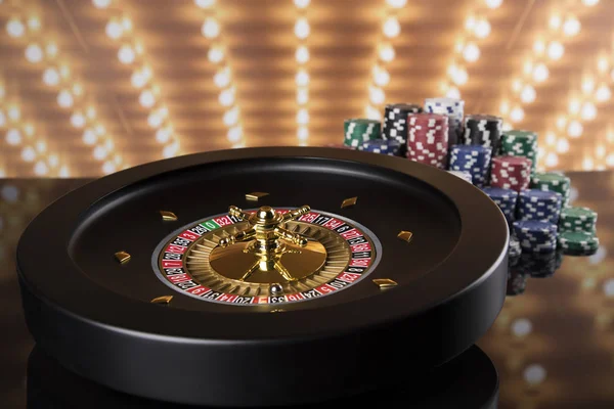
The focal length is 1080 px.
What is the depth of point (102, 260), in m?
1.05
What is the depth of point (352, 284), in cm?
100.6
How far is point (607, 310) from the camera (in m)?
1.09
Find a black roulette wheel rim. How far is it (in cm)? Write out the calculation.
Location: (275, 331)
Opposite edges: (26, 315), (505, 290)
Span in the image = √((505 - 26)² + (315 - 290)²) = 480 px
True span ≈ 39.0 cm
Depth = focal length · true span / span in the image = 1080 · 39.0 / 480 = 87.8 cm
